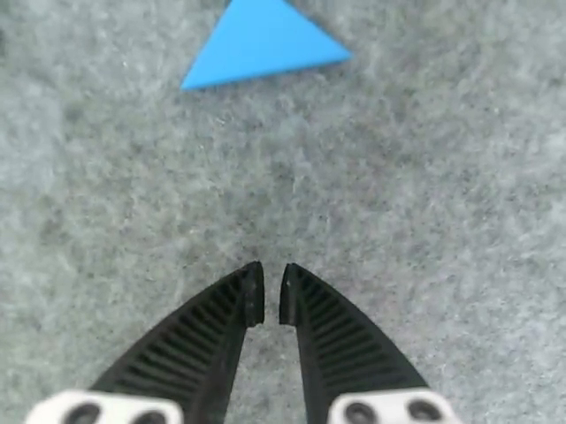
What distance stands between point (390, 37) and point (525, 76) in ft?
0.151

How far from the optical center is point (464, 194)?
5.15 inches

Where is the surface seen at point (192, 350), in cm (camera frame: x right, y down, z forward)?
(-2.2, 3.1, 8.9)

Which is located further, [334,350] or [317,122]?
[317,122]

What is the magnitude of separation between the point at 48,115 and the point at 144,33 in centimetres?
3.5

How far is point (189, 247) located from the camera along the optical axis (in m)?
0.120

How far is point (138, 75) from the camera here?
0.111 m

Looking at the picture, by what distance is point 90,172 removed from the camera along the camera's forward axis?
11.4 cm

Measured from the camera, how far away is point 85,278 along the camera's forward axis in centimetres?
11.8

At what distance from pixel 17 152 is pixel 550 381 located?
0.194 m

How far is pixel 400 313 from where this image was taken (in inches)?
5.31

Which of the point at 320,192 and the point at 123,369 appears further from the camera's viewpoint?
the point at 320,192

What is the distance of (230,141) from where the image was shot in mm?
117

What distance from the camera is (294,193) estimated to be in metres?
0.123

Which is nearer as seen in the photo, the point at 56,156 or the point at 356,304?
the point at 56,156

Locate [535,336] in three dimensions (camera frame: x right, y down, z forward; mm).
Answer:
(88, 45, 144)

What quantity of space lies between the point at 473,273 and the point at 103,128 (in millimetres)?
126
